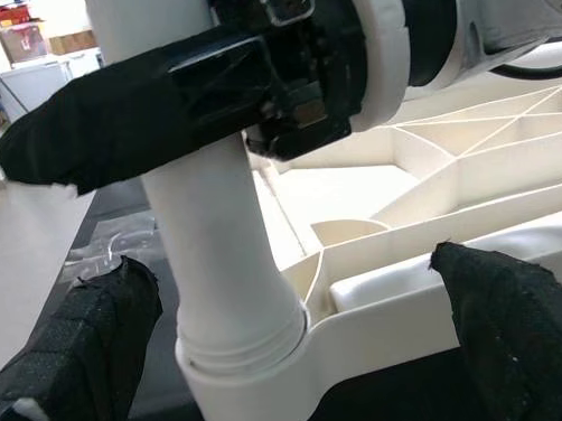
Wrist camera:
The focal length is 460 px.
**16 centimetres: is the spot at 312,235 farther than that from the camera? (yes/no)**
yes

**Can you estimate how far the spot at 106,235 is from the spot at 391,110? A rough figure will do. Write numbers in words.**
thirty-two centimetres

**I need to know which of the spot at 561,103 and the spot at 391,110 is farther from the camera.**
the spot at 561,103

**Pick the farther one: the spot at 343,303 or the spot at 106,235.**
the spot at 106,235

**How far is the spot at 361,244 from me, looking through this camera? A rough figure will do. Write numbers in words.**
twenty-one centimetres

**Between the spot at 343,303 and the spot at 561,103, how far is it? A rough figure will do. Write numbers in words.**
thirty centimetres

